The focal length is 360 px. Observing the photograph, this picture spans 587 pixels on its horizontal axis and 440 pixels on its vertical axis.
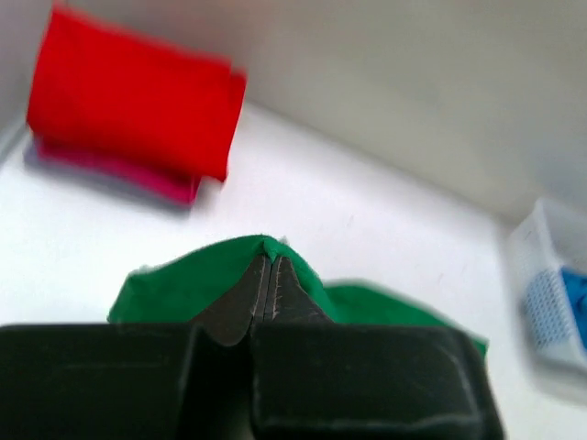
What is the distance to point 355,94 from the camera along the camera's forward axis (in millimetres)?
640

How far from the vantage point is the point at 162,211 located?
0.51 m

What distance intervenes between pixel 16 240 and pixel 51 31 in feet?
0.87

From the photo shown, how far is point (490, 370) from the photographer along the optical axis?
616 millimetres

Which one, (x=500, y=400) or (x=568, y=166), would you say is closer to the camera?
(x=500, y=400)

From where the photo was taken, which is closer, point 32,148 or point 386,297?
point 32,148

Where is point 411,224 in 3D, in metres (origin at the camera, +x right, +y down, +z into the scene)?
(0.244, 0.001, 0.702)

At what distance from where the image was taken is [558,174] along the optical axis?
71.4 centimetres

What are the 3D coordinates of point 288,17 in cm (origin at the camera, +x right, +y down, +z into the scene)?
(0.3, -31.2, 54.2)

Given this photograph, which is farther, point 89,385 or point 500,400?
point 500,400

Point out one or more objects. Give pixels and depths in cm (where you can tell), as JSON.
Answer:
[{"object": "green t-shirt", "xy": [174, 284]}, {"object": "red t-shirt", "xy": [133, 105], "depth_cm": 46.4}, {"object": "pink cloth t-shirt", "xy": [174, 186], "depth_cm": 47.9}]

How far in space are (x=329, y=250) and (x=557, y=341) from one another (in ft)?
1.49

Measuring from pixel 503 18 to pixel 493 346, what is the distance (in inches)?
21.02

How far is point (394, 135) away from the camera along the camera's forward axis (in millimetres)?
703

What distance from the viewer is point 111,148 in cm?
44.8

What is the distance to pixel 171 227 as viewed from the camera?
1.640 ft

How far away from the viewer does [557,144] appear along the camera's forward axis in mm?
655

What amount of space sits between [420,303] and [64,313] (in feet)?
1.74
